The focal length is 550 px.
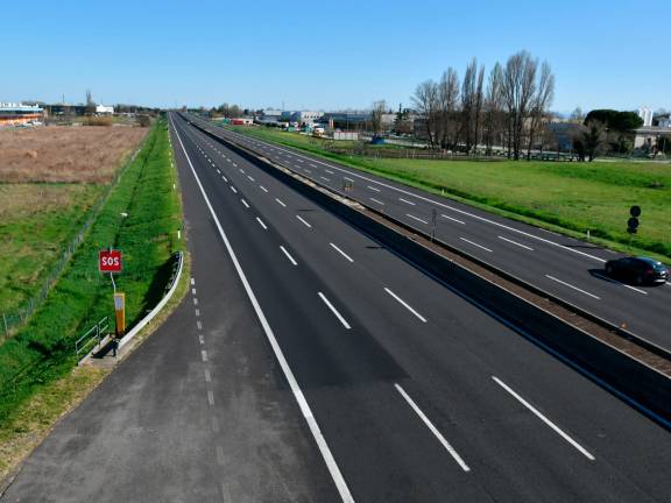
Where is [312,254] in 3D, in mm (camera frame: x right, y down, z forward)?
(-1247, 161, 29953)

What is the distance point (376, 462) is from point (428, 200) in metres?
42.4

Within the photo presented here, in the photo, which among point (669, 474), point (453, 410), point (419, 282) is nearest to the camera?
point (669, 474)

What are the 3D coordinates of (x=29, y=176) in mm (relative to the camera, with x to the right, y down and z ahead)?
(-35298, -8672, 62969)

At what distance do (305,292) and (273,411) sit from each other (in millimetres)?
9766

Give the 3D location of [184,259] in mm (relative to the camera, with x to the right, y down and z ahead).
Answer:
(-7618, 383, 27547)

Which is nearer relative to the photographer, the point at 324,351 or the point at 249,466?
the point at 249,466

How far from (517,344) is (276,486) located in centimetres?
1041

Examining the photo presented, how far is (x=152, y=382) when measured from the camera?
15.2m

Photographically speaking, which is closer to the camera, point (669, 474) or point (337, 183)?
point (669, 474)

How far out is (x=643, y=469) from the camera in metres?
11.5

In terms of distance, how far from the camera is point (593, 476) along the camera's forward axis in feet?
37.0

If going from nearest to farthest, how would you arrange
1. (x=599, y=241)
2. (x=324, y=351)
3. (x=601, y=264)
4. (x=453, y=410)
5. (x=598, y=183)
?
(x=453, y=410)
(x=324, y=351)
(x=601, y=264)
(x=599, y=241)
(x=598, y=183)

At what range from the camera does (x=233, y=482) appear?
11.0m

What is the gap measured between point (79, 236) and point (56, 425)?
2412 cm

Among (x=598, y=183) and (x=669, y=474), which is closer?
(x=669, y=474)

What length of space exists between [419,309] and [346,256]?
8.83 m

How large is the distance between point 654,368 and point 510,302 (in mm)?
6534

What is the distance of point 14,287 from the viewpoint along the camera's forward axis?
26172 millimetres

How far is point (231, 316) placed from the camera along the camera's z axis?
807 inches

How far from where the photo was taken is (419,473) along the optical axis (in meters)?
11.3

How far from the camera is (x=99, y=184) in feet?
193

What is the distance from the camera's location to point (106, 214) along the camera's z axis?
43000 mm
